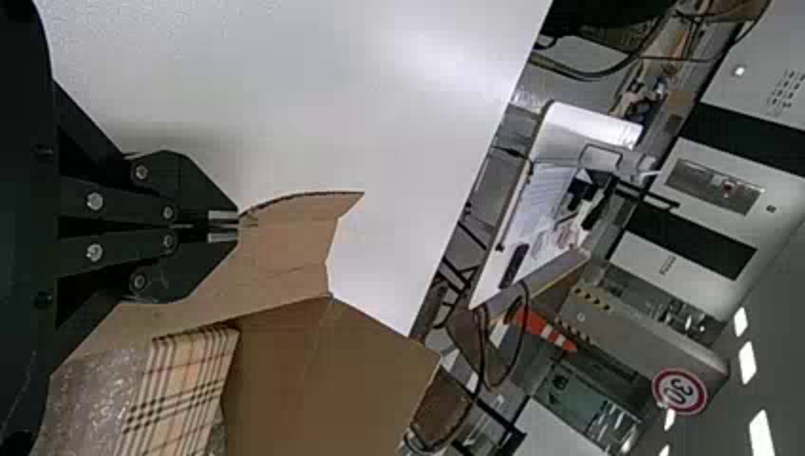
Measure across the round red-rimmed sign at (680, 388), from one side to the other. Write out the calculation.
Physical size ≈ 44.6 cm
Edge pixels: (680, 369), (680, 413)
Size in the image = 413 - 369 = 44 px
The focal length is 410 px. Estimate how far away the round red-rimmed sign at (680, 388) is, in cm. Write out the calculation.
Depth = focal length × physical size / size in the image = 410 × 44.6 / 44 = 415.6 cm
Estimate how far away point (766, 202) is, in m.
7.484
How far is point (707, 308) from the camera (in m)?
8.175
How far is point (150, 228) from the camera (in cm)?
12.0
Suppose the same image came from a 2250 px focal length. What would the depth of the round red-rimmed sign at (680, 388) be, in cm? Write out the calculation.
Depth = focal length × physical size / size in the image = 2250 × 44.6 / 44 = 2280.7 cm
